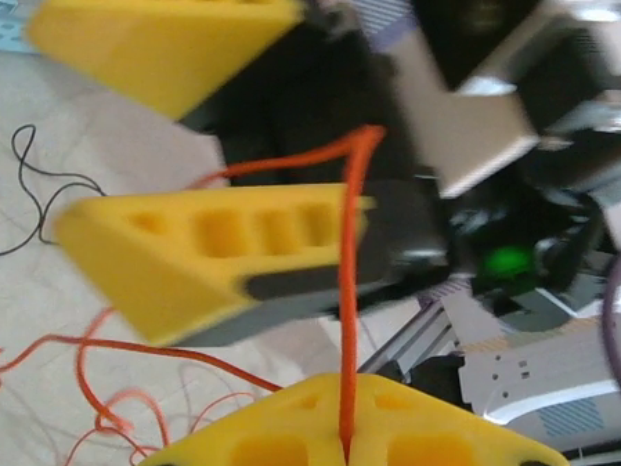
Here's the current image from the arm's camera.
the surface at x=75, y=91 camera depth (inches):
18.7
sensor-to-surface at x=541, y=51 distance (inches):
4.6
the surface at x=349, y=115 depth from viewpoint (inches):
6.1
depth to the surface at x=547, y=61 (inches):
4.6
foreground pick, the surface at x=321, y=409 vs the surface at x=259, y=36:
surface at x=321, y=409
